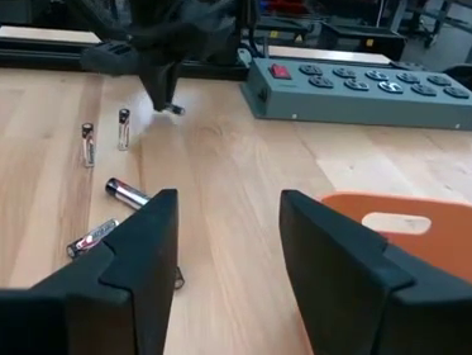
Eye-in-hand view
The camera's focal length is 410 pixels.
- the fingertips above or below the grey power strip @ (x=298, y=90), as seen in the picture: below
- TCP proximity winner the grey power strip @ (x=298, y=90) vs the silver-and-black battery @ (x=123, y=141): the silver-and-black battery
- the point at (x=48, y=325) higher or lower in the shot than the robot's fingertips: lower
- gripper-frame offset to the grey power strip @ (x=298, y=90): 12.0 cm to the right, then 7.6 cm down, then 39.9 cm forward
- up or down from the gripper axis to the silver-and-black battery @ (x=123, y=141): down
